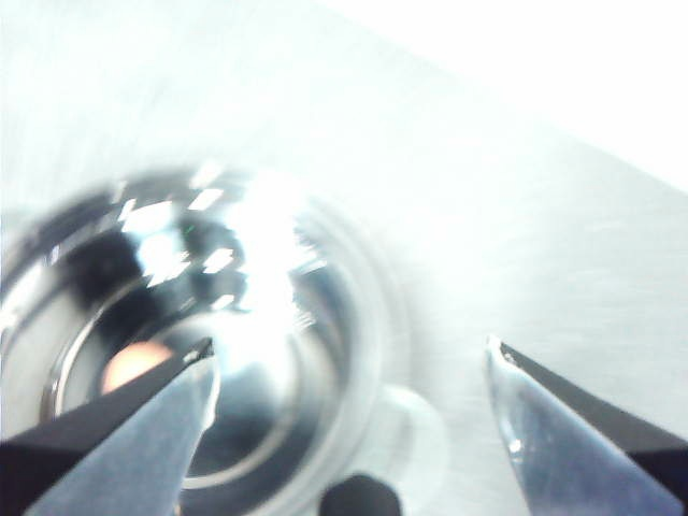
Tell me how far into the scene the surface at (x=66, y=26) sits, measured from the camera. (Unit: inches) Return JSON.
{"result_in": 21.5}
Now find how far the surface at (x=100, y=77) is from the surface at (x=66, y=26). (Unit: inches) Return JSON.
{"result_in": 3.6}
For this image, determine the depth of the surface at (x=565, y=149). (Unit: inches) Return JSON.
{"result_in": 22.5}
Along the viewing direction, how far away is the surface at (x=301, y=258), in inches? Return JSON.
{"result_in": 13.0}
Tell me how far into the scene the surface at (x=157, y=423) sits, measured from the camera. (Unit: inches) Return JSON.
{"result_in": 3.5}
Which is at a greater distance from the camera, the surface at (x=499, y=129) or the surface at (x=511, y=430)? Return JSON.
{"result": "surface at (x=499, y=129)"}
